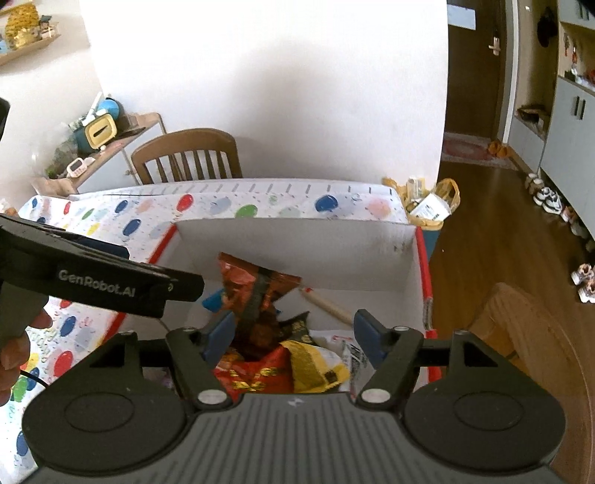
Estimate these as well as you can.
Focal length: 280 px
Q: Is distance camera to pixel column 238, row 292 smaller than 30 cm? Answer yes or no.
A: Yes
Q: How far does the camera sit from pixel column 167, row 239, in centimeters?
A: Somewhere near 29.2 cm.
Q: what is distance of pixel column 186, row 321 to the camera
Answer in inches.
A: Around 12.7 in.
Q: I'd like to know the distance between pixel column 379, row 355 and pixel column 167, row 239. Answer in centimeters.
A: Somewhere around 27.0 cm.
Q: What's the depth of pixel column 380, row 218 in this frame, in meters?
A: 0.412 m from the camera.
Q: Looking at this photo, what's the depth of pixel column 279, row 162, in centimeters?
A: That's 119.9 cm.
